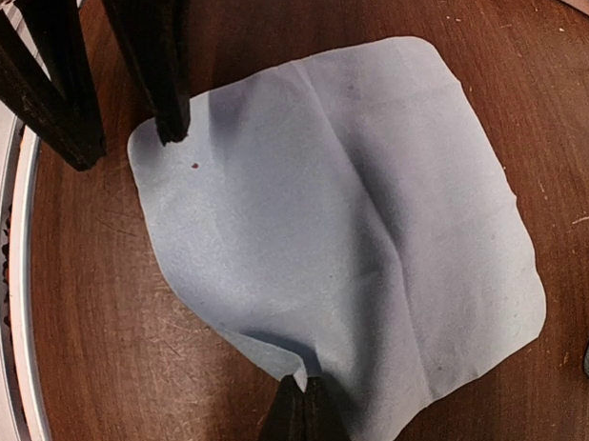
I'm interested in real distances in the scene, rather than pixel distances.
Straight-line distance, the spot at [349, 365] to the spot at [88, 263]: 0.096 metres.
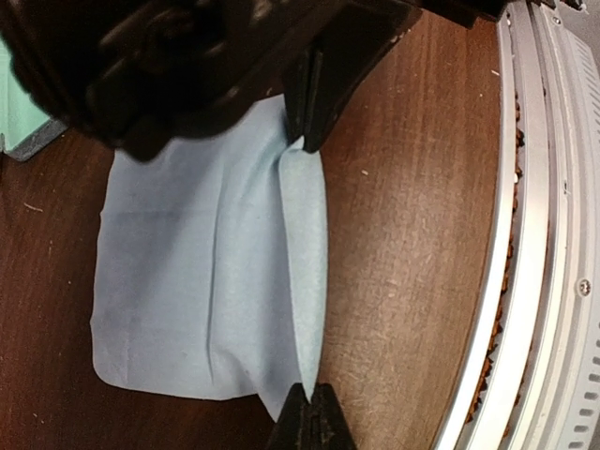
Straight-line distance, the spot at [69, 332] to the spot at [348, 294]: 0.137 metres.
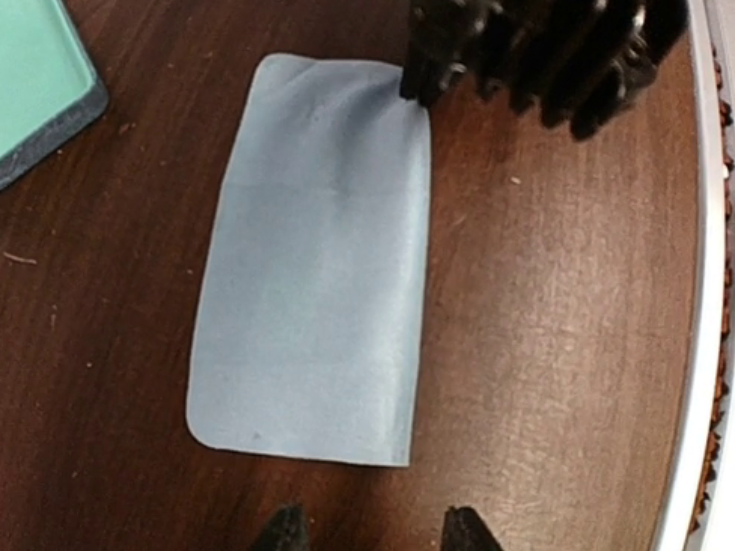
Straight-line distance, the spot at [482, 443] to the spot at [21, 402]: 0.155 metres.
